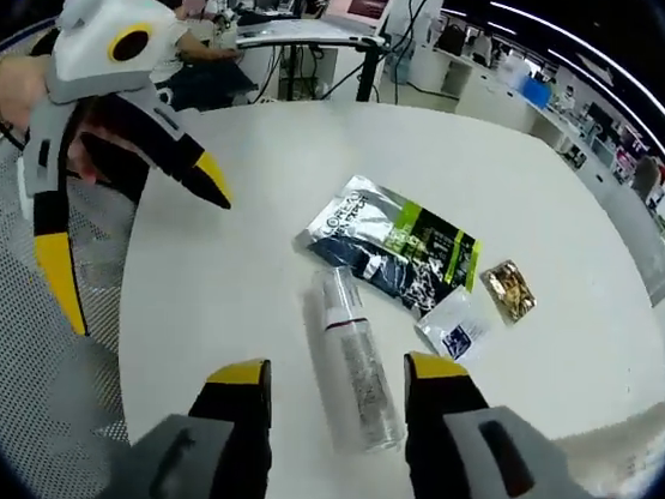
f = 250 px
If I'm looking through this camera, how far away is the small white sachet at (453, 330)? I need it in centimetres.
approximately 17.9 centimetres
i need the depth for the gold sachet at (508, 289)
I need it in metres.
approximately 0.213 metres
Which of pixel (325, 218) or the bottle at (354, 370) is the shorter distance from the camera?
the bottle at (354, 370)
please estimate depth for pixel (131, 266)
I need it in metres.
approximately 0.171 metres
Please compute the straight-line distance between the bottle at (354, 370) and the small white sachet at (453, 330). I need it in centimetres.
approximately 9.8 centimetres
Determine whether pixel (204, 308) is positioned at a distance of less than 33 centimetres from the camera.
yes
